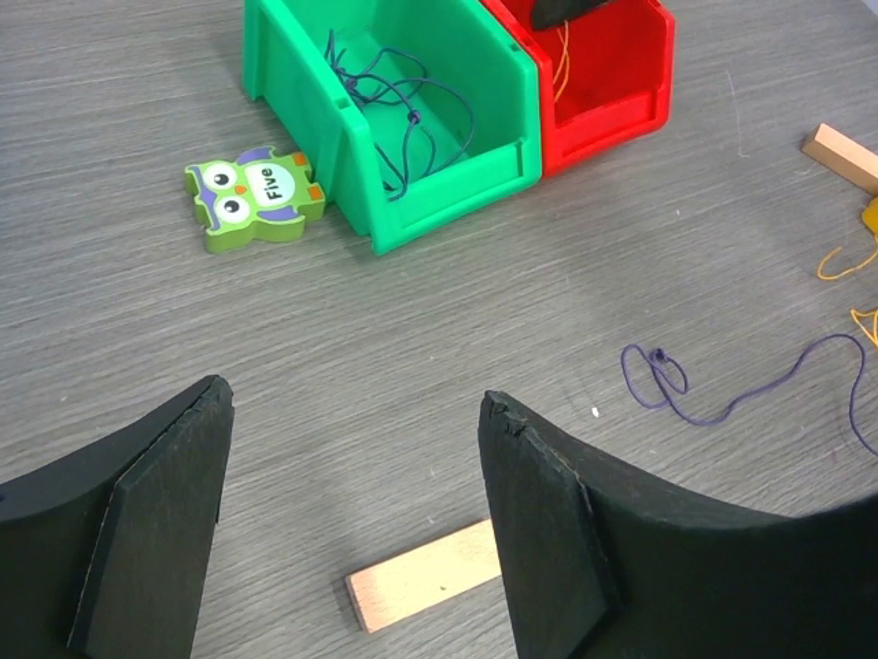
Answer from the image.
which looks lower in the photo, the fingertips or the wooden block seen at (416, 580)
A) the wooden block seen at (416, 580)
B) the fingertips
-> A)
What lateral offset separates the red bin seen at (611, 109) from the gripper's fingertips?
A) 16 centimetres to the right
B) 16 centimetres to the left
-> A)
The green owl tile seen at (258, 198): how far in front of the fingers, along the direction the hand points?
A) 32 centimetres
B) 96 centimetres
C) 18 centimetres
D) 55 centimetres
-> C)
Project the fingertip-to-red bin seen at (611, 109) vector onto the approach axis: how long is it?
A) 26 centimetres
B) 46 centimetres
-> A)
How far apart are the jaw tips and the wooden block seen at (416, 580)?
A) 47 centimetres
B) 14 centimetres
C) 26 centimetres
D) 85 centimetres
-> B)
